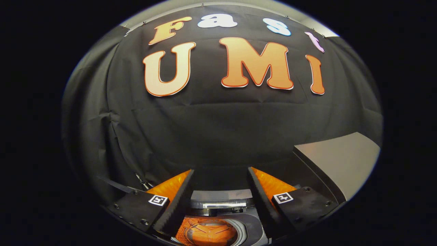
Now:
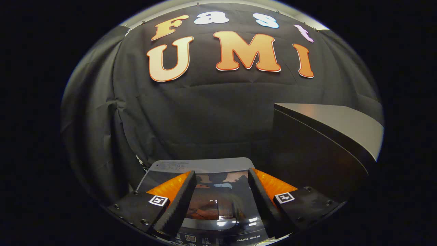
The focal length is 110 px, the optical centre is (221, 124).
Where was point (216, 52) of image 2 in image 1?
[222, 63]
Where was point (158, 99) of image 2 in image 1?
[155, 116]
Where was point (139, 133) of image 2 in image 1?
[136, 149]
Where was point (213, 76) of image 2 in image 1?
[218, 93]
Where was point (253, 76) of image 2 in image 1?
[263, 94]
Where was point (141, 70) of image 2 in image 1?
[137, 79]
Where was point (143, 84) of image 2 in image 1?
[138, 96]
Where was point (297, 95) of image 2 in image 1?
[307, 115]
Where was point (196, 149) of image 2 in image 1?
[196, 170]
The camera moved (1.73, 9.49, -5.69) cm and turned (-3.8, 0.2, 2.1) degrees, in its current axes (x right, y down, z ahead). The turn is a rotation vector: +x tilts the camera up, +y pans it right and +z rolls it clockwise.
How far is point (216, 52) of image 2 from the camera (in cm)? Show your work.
Same point in image 1: (222, 63)
Lens distortion: too large to triangulate
Depth by eye ~ 46.1 cm
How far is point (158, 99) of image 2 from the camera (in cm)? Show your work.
Same point in image 1: (155, 116)
Lens distortion: too large to triangulate
Depth by eye ~ 55.0 cm
